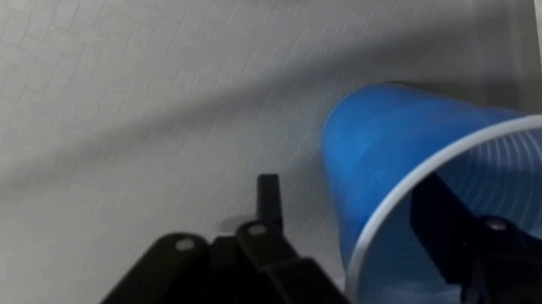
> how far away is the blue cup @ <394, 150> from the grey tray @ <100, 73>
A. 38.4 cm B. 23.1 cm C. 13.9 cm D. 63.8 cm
C
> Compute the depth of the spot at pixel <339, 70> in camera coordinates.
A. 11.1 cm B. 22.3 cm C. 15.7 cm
B
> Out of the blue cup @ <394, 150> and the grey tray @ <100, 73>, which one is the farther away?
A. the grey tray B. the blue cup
A
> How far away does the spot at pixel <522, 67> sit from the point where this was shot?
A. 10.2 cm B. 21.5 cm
B
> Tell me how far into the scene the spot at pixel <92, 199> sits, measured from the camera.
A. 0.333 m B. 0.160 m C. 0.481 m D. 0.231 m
D
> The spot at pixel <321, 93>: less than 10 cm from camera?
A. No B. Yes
A
